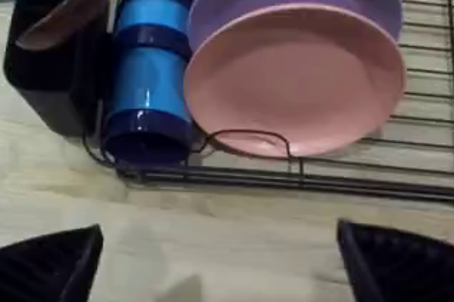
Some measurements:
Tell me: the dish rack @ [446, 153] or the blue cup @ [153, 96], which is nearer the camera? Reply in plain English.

Looks like the blue cup.

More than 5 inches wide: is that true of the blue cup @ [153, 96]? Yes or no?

No.

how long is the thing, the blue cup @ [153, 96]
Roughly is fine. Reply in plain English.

My estimate is 4 inches.

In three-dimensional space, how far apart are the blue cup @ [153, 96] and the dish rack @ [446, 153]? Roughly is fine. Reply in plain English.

Just about 12 inches.

